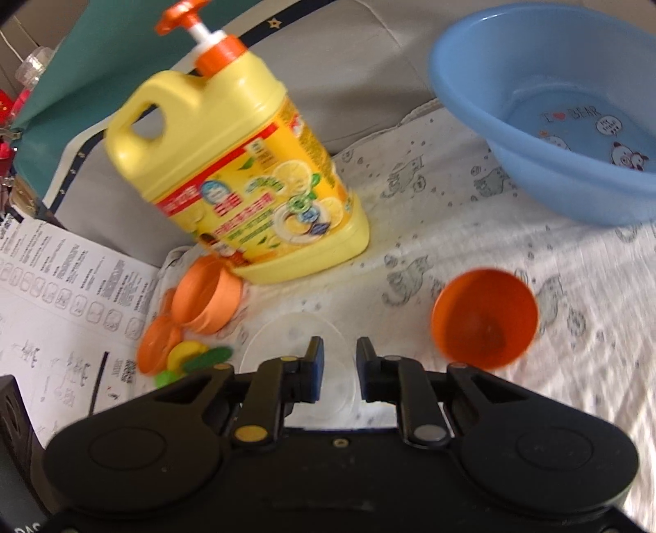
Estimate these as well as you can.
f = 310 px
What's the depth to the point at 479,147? 26.4 centimeters.
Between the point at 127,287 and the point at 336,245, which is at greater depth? The point at 127,287.
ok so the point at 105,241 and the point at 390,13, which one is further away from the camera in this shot The point at 105,241.
